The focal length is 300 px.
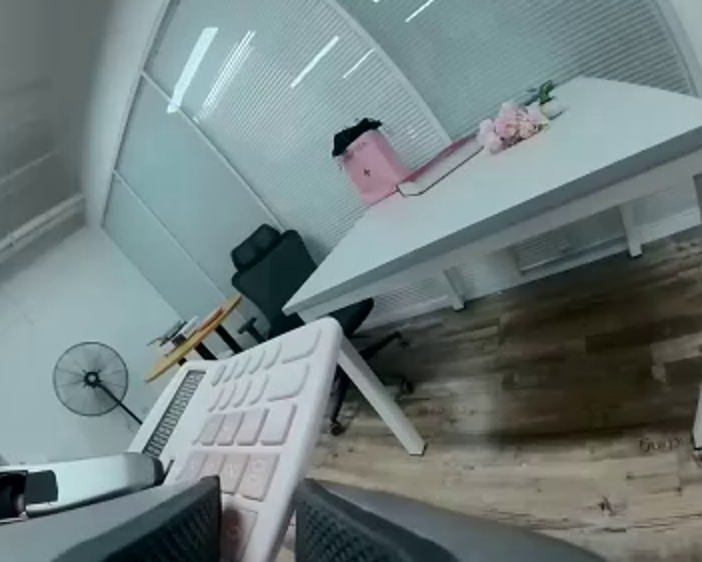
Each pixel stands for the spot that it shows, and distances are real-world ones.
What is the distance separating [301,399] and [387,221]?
92.5 centimetres

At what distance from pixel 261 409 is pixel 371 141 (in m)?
1.36

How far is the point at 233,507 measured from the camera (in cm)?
9.2

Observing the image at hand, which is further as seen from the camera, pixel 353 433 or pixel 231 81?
pixel 231 81

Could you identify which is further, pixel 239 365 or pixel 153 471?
pixel 239 365

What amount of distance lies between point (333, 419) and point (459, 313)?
3.025ft

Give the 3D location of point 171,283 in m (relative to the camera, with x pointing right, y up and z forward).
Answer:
(-1.982, 0.029, 2.976)

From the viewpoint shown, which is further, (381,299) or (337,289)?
(381,299)

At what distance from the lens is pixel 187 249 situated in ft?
8.38

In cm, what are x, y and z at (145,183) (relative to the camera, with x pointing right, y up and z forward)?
(-175.6, 95.8, 225.7)

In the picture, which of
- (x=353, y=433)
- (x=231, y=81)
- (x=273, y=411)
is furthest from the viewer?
(x=231, y=81)

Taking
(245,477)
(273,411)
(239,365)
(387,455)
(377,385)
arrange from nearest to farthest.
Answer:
(245,477), (273,411), (239,365), (377,385), (387,455)

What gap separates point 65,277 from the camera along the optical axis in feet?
8.29

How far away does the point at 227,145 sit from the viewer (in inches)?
71.87

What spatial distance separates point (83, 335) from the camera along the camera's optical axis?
2467 millimetres

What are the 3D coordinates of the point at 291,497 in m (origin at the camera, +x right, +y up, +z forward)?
(-0.017, -0.077, 0.091)

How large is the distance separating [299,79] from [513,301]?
156.1 centimetres

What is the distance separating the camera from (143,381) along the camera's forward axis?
2747 millimetres

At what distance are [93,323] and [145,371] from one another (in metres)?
0.86

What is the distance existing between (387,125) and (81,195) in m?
3.48

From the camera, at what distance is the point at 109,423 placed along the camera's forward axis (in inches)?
91.16

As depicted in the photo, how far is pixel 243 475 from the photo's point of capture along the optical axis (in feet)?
0.31

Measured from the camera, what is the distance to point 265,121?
166.6 cm
